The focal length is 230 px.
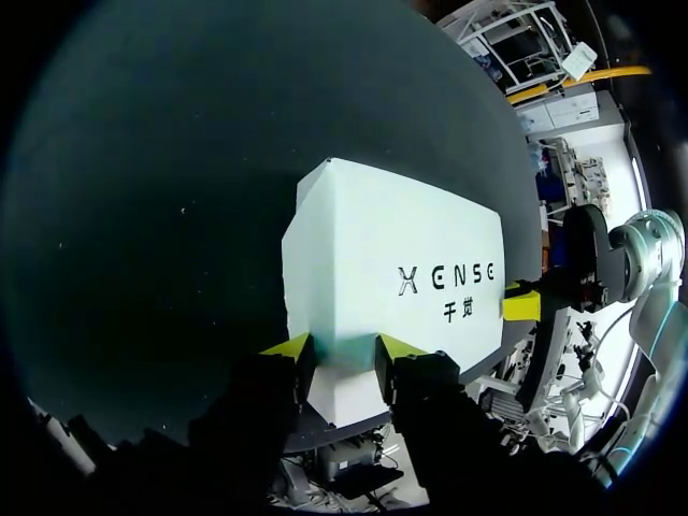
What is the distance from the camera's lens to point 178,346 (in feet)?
0.31

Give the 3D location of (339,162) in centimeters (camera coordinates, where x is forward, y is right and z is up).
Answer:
(10.7, -0.3, 4.4)

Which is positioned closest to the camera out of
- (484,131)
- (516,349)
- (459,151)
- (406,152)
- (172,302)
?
(172,302)

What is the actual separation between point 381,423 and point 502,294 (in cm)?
17.4

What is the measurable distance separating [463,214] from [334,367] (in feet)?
0.44

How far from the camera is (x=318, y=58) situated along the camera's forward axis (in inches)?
5.61

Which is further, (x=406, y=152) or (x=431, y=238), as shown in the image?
(x=406, y=152)

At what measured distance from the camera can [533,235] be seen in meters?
0.40

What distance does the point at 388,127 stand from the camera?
6.87 inches

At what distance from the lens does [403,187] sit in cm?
11.7

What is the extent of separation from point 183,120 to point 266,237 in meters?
0.10

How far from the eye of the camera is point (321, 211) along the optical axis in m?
0.10

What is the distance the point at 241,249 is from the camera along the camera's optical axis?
117mm

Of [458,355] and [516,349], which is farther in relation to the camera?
[516,349]

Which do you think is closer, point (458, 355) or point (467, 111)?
point (458, 355)

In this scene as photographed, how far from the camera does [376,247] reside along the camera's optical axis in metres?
0.11

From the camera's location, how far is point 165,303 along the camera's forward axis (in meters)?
0.09

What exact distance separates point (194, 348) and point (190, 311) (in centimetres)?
2.3

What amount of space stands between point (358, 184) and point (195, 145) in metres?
0.10

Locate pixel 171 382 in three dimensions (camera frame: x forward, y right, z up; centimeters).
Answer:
(8.9, -10.4, -7.8)

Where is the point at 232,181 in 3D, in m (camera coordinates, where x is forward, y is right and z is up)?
(0.115, -0.065, 0.041)

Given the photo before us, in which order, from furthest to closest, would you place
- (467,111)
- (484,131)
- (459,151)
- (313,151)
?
(484,131) → (467,111) → (459,151) → (313,151)

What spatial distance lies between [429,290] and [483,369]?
10.08 inches
